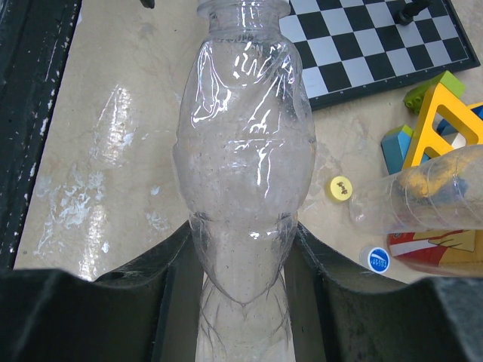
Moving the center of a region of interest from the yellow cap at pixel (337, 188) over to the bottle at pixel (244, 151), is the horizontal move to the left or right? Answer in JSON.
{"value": "left"}
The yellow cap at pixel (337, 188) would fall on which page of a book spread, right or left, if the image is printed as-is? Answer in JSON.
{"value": "right"}
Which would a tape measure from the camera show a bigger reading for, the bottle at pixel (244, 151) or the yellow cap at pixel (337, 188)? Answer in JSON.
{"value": "the yellow cap"}
